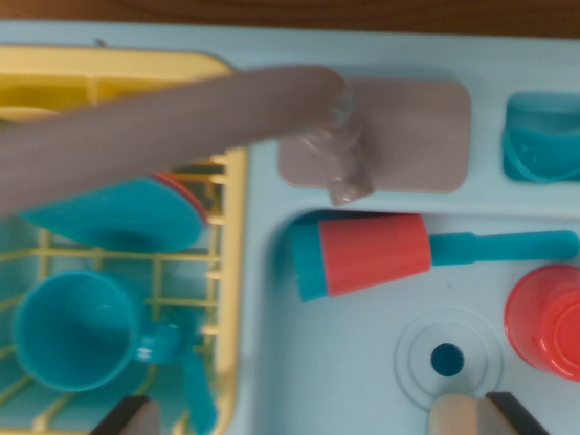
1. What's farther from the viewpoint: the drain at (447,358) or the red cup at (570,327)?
the drain
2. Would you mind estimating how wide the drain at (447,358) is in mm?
57 mm
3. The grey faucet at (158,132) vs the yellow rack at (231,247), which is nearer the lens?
the grey faucet
